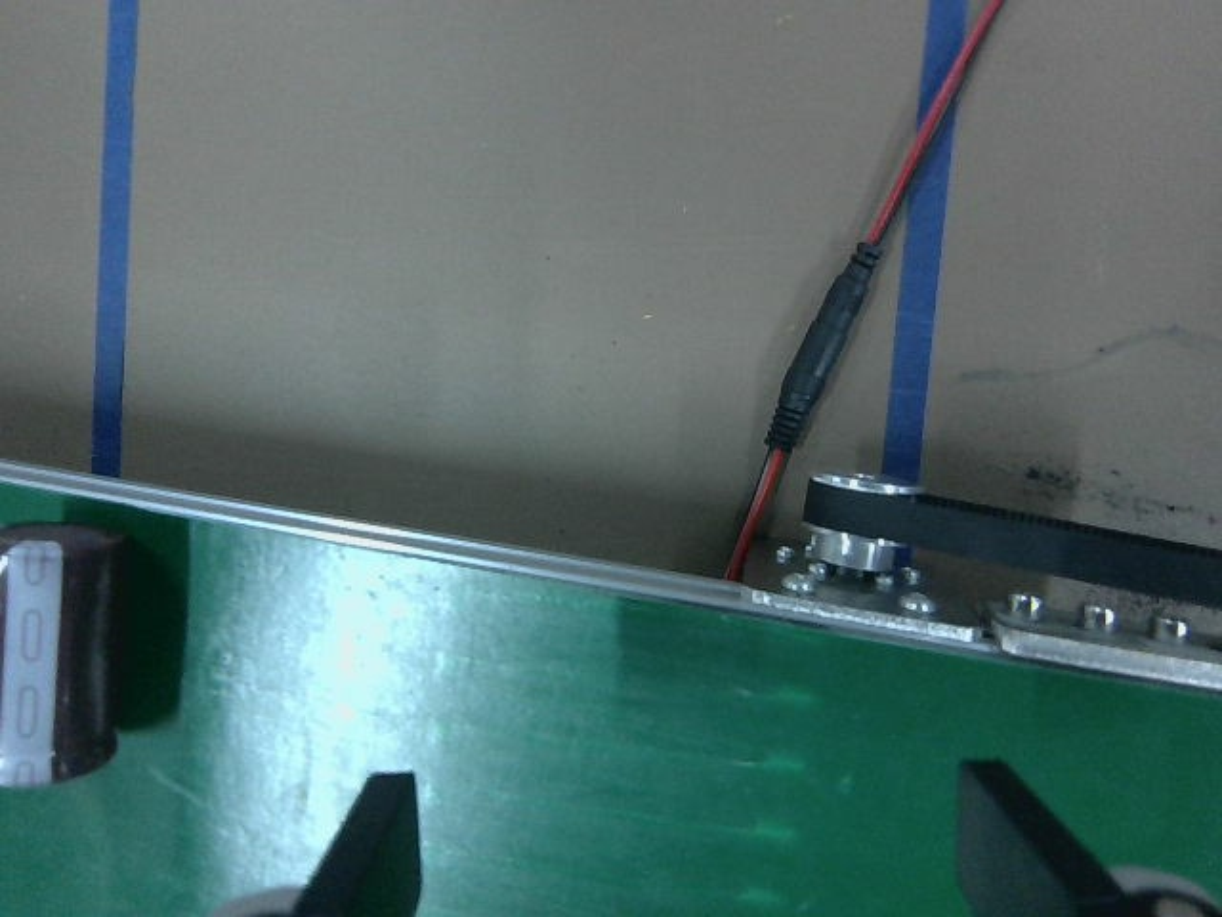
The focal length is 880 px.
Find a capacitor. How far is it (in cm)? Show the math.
Pixel: (48, 660)
Opposite edges: (63, 524), (63, 780)
Size in pixels = 780 − 524 = 256 px
Real size ≈ 5.8 cm
Distance from the camera = focal length × real size ÷ size in pixels = 880 × 5.8 ÷ 256 = 19.9 cm
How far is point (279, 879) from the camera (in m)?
0.210
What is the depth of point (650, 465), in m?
0.253
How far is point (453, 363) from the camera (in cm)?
26.1
